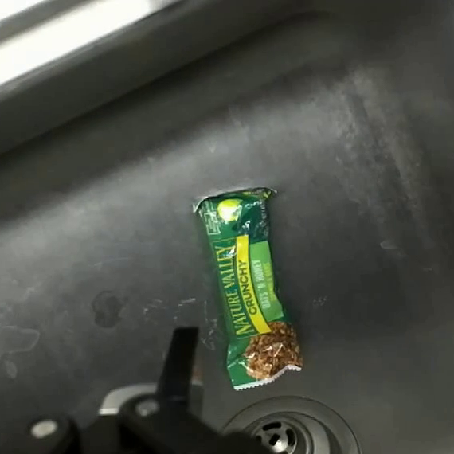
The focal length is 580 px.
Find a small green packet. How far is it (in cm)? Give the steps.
Location: (262, 355)
Edges: (233, 191), (270, 380)
Apparent span = √((270 - 233)² + (380 - 191)²) = 193 px
Real span ≈ 12.8 cm
Distance from the camera = focal length × real span / apparent span = 580 × 12.8 / 193 = 38.5 cm
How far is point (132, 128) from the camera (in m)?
0.364
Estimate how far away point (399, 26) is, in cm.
32.4
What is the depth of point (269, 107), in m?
0.374
